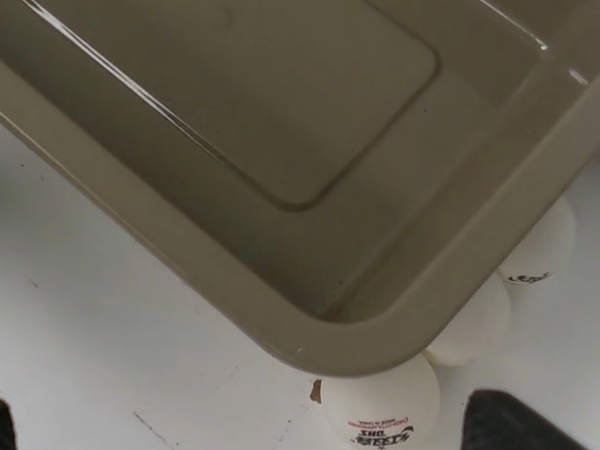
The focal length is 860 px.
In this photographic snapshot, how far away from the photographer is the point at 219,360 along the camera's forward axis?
325 millimetres

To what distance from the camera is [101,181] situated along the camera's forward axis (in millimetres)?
248

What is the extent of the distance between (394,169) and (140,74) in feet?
0.373

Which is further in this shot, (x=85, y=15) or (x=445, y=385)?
(x=85, y=15)

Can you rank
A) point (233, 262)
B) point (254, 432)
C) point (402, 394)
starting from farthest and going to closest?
point (254, 432) → point (402, 394) → point (233, 262)

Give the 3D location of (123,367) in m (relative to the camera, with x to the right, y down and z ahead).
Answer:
(-0.066, 0.054, 0.320)

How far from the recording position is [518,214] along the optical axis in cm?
25.6

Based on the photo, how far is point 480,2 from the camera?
38.9 cm

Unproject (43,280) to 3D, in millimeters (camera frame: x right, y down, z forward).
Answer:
(-100, 22, 329)

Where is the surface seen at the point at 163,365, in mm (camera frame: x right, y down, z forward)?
(-51, 54, 322)

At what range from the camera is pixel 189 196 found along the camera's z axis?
1.130ft

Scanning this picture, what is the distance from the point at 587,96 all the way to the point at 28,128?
0.555 ft

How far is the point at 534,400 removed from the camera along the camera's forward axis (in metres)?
0.332

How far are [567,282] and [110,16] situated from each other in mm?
219

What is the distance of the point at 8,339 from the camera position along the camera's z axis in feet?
1.048

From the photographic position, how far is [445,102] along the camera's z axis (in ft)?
1.218

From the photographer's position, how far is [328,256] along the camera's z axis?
0.342m

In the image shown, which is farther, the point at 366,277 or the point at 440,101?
the point at 440,101

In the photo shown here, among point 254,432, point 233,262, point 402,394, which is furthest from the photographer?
point 254,432

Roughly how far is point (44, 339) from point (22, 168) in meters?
0.073

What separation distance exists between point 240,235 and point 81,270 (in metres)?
0.065

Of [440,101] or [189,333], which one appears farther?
[440,101]
